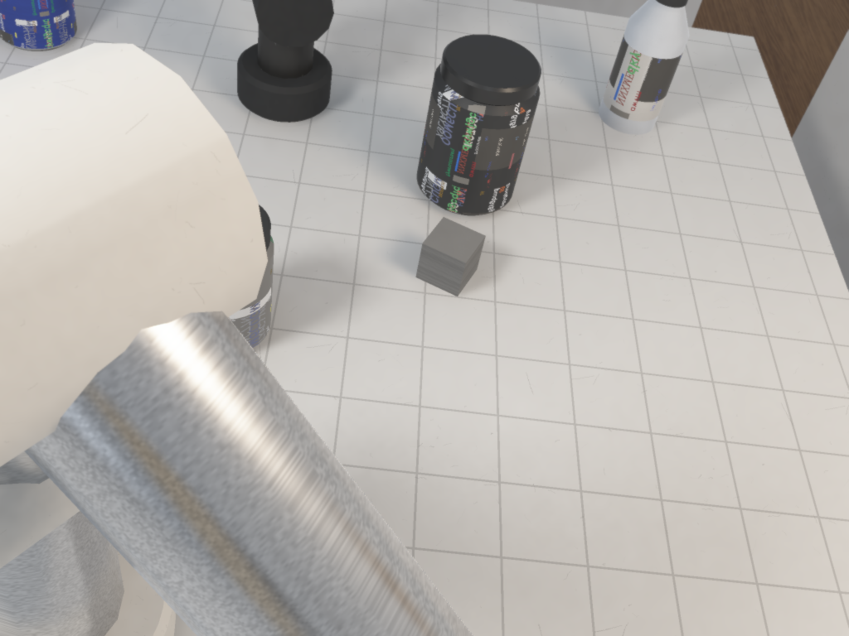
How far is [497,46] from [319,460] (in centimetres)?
50.4

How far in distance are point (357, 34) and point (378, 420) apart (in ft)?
1.50

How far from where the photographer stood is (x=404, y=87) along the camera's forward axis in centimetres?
88.0

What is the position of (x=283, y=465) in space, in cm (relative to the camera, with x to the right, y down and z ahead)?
(-4.0, 4.2, 27.4)

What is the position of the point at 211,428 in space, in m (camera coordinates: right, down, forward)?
(-0.057, 0.030, 0.259)

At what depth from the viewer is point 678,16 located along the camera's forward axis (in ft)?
2.65

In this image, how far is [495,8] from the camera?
1.00 m

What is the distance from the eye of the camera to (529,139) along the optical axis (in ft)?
2.80

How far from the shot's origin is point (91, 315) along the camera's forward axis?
0.23m

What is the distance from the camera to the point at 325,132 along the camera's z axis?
2.686 ft

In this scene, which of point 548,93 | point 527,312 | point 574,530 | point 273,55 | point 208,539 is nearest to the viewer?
point 208,539

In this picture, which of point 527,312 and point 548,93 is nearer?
point 527,312

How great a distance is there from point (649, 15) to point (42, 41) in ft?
1.69

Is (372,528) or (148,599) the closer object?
(372,528)

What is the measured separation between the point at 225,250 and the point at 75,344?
0.156ft

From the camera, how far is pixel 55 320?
0.740ft

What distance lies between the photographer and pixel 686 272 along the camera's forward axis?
764 mm
